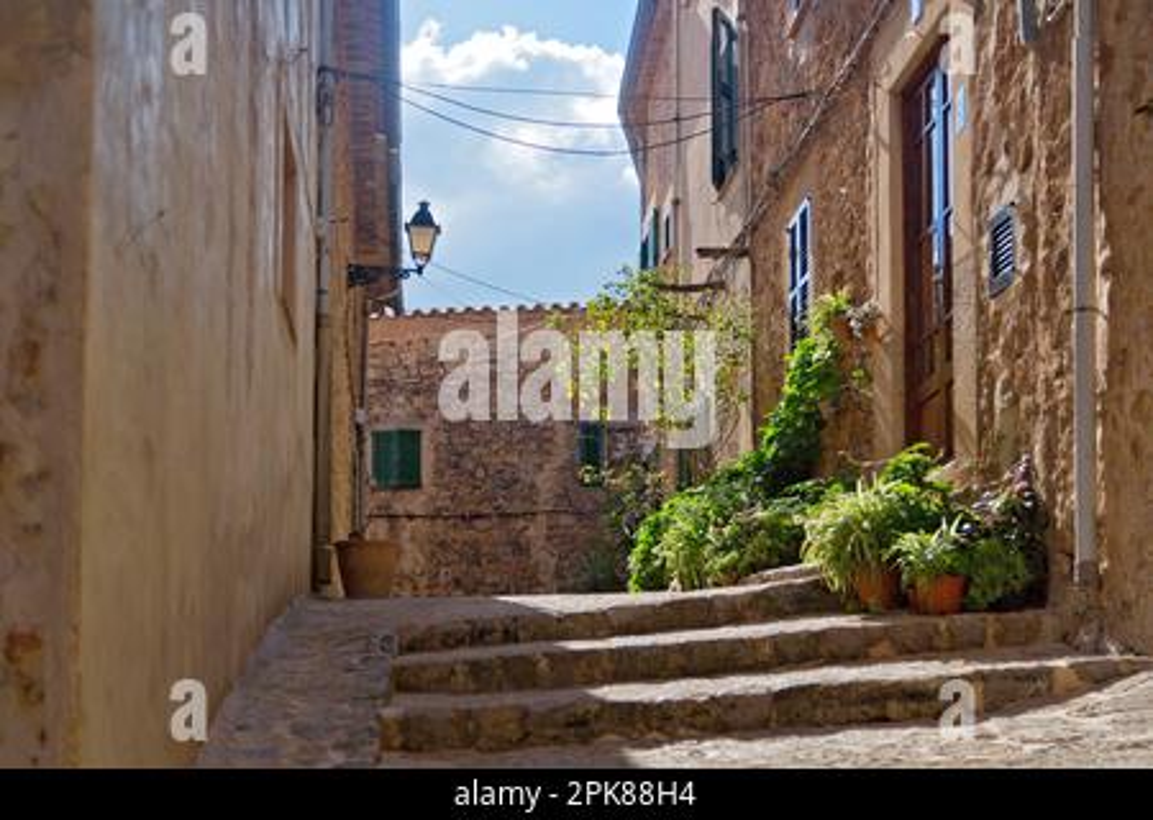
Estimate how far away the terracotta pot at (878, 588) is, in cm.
652.0
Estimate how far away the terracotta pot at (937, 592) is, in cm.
619.9
